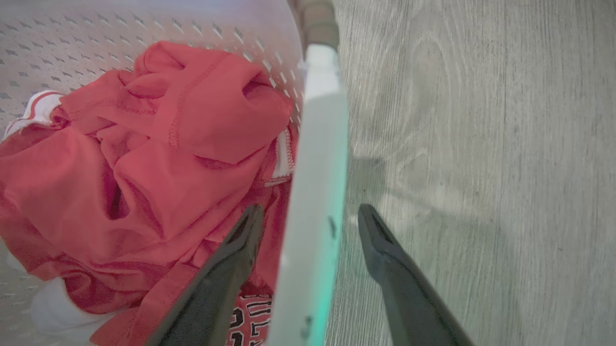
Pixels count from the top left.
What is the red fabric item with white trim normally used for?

It is normally worn as clothing.

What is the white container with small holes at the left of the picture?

Basket

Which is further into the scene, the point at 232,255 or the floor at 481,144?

the floor at 481,144

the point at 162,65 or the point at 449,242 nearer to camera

the point at 162,65

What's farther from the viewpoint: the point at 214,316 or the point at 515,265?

the point at 515,265

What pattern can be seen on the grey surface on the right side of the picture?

It has a streaky wood-grain pattern.

